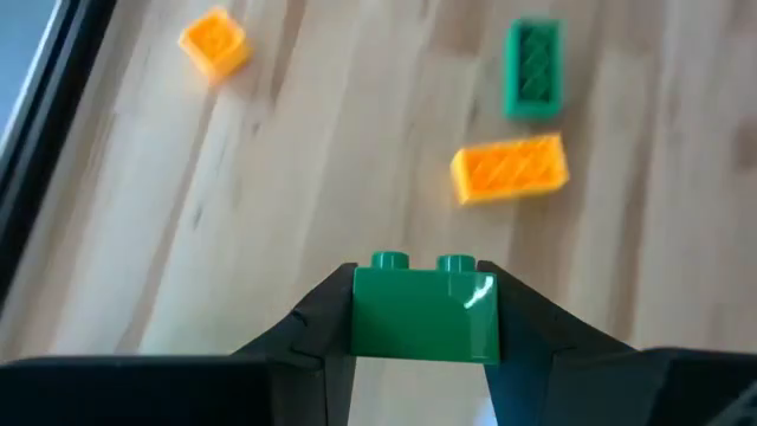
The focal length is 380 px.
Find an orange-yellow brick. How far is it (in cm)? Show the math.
Pixel: (509, 169)
Edge pixels: (454, 178), (565, 160)
Size in pixels = sqrt((565 - 454)^2 + (178 - 160)^2) = 112 px
True size ≈ 7.1 cm
Distance = focal length * true size / size in pixels = 380 * 7.1 / 112 = 24.1 cm
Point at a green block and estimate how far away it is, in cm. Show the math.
Pixel: (424, 311)
Edge pixels: (424, 359), (428, 270)
Size in pixels = sqrt((428 - 424)^2 + (359 - 270)^2) = 89 px
True size ≈ 1.9 cm
Distance = focal length * true size / size in pixels = 380 * 1.9 / 89 = 8.1 cm
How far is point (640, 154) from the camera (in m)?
0.270
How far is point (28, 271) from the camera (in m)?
0.257
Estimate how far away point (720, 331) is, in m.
0.252
